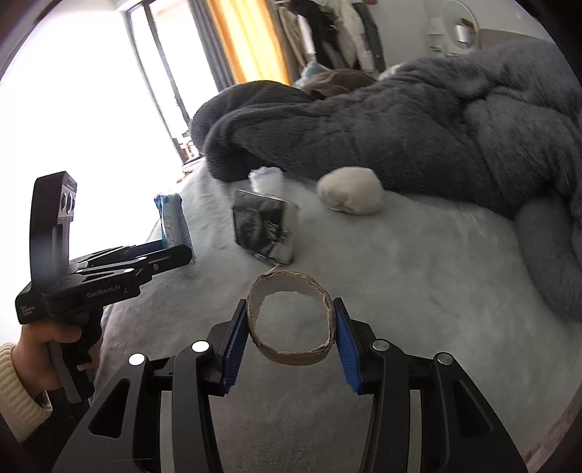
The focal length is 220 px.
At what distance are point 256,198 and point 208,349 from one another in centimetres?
13.6

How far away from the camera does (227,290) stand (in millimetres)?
180

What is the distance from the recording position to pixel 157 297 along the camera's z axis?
0.620ft

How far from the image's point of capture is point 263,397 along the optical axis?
10.8 centimetres

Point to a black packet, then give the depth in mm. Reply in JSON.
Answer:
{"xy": [264, 231], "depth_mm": 184}

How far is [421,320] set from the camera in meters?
0.123

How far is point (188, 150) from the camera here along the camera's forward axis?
220.6 centimetres

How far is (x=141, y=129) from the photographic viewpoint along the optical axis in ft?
4.855

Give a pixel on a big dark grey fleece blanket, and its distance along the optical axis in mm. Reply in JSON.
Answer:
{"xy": [418, 120], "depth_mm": 208}

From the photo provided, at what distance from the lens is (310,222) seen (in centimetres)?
23.1

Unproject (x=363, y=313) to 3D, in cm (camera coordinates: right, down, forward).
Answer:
(4.9, 4.5, 14.0)

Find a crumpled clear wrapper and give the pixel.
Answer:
(267, 180)

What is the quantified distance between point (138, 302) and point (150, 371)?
172 millimetres

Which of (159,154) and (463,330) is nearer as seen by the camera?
(463,330)

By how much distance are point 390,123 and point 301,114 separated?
5.53 inches

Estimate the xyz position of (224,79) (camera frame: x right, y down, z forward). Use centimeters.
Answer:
(-54.8, -138.5, 143.6)

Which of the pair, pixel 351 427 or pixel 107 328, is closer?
pixel 351 427

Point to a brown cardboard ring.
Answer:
[291, 320]

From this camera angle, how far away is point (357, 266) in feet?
0.559

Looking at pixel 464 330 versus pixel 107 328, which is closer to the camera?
pixel 464 330

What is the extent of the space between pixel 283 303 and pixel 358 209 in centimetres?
11.4
